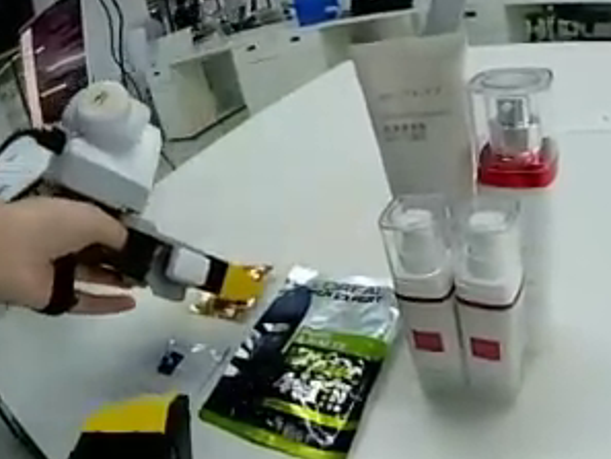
Of the point at [134, 361] and the point at [428, 348], the one sitting further away is the point at [134, 361].
From the lens, the point at [430, 116] is about 20.4 centimeters away.
The camera's distance to the point at [581, 375] comes out to 20.8 centimeters.
The point at [455, 101] sits 19.5 centimeters from the camera.
